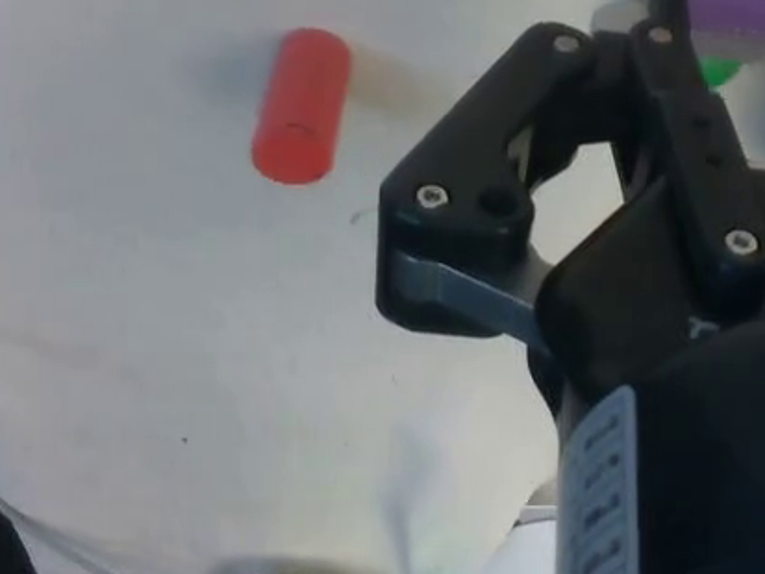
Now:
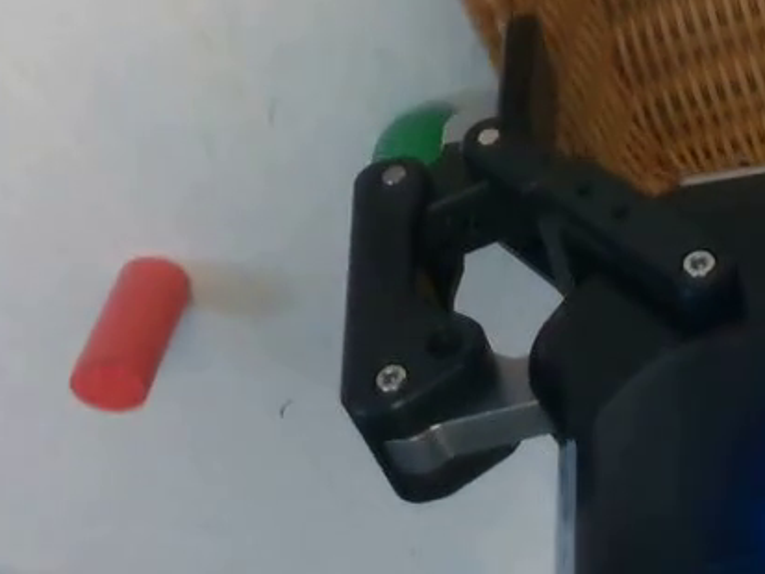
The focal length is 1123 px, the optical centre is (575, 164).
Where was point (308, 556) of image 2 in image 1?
[284, 361]
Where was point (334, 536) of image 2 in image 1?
[325, 348]
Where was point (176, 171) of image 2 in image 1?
out of view
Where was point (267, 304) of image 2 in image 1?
[413, 111]
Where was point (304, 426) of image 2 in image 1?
[368, 237]
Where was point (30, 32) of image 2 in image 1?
out of view
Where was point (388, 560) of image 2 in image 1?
[363, 382]
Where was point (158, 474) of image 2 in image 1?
[180, 246]
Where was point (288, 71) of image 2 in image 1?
out of view
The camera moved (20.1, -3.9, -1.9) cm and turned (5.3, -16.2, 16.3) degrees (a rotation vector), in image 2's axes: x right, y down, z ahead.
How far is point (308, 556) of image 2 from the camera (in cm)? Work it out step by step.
Match in image 1: (284, 361)
Lens distortion: small
With the camera's turn undone = (284, 361) rotated by (-5.3, 16.2, -16.3) degrees = (682, 492)
Parallax in x = 682 − 308 = 374 px
Pixels from centre = 682 − 575 = 107 px
Depth = (focal length × move right − pixels from centre × move ahead) ÷ parallax = (1123 × 20.1 − 107 × (-1.9)) ÷ 374 = (22572.3 − (-203.3)) ÷ 374 = 22775.6 ÷ 374 = 60.9 cm
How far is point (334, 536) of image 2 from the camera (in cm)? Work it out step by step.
Match in image 1: (325, 348)
Lens distortion: small
With the camera's turn undone = (325, 348) rotated by (-5.3, 16.2, -16.3) degrees = (717, 471)
Parallax in x = 717 − 334 = 383 px
Pixels from centre = 717 − 575 = 142 px
Depth = (focal length × move right − pixels from centre × move ahead) ÷ parallax = (1123 × 20.1 − 142 × (-1.9)) ÷ 383 = (22572.3 − (-269.8)) ÷ 383 = 22842.1 ÷ 383 = 59.6 cm
